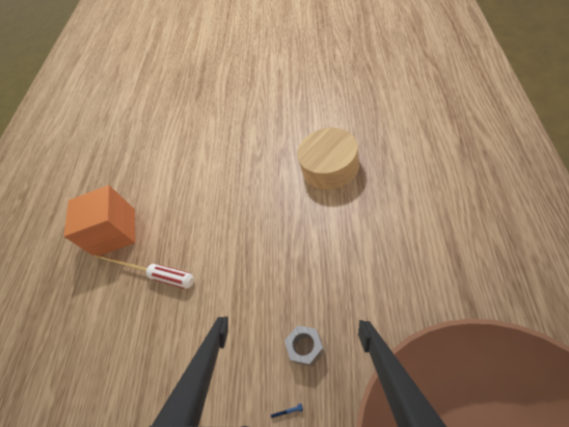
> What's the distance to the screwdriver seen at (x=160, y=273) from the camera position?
33.1 cm
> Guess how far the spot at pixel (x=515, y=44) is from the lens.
167.0 cm
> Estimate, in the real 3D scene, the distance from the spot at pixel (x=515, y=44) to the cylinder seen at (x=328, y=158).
182.2 cm
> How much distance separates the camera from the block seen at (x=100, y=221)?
33.9 cm
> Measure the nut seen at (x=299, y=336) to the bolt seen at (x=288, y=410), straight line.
5.2 cm
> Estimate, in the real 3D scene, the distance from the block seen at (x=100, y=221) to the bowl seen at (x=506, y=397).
35.4 cm
